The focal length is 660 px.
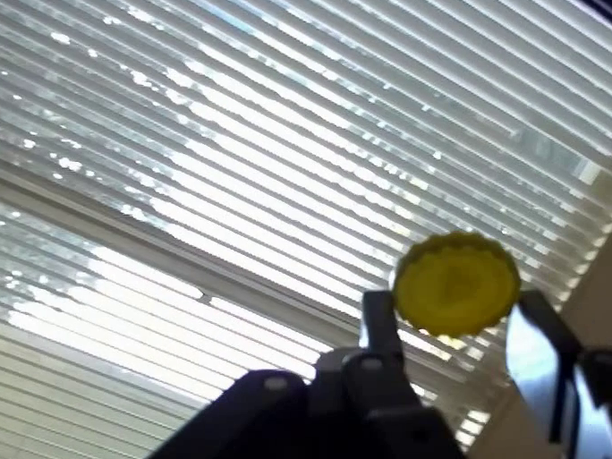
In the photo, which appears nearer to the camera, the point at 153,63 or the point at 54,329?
the point at 153,63

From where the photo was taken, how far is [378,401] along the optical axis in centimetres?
11.0

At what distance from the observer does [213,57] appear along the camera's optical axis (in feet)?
2.574

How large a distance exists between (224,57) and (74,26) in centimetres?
16.8

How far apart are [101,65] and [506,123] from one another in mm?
505

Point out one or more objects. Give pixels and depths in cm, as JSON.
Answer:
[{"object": "yellow disc", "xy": [456, 285], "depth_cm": 15.5}]

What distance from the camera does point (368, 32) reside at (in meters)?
0.790

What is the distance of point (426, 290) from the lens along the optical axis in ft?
0.509

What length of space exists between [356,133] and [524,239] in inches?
11.30

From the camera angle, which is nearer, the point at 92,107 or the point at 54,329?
the point at 92,107

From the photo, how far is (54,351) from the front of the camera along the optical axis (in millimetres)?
908

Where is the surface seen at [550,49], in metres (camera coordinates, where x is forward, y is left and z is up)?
(0.817, -0.308, 0.226)

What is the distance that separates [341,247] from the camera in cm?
89.0

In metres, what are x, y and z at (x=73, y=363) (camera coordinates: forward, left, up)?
(0.918, 0.319, -0.186)

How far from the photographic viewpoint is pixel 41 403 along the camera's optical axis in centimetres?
93.5

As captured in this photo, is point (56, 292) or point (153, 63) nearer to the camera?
point (153, 63)

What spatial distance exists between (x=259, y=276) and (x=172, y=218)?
0.458 ft

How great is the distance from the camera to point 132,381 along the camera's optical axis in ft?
3.081
